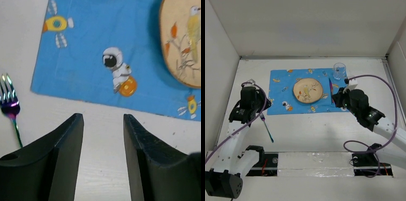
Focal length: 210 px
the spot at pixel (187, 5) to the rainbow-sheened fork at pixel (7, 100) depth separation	8.1 cm
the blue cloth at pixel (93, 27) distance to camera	31.5 cm
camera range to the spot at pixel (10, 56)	28.0 cm
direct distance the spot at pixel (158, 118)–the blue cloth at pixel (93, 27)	19.1 cm
